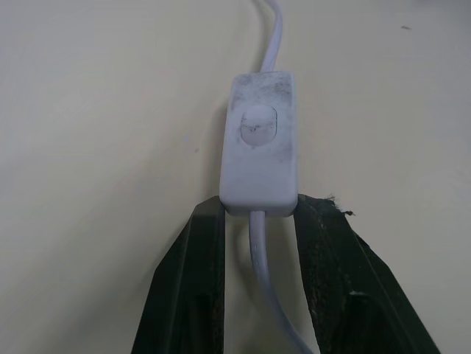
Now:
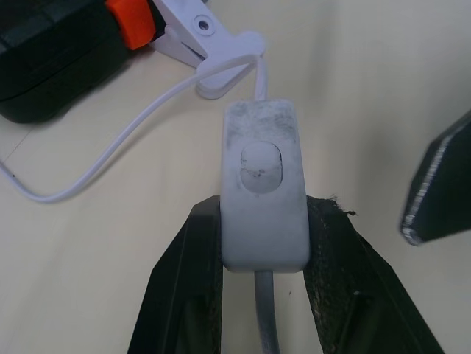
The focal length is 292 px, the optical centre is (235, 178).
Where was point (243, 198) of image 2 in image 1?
moved
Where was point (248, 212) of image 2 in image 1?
moved
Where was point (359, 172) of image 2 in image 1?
[442, 30]
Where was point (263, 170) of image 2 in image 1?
moved
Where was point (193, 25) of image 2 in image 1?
out of view
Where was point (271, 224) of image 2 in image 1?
moved
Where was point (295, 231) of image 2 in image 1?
moved
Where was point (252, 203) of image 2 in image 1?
moved
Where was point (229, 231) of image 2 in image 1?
moved
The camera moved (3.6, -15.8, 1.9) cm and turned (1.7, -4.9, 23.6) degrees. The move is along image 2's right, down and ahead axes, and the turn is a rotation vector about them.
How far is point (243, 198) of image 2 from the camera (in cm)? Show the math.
Same point in image 1: it moved, so can't triangulate
Depth by eye ≈ 8.0 cm
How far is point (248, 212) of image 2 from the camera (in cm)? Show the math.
Same point in image 1: it moved, so can't triangulate
Depth by eye ≈ 7.9 cm
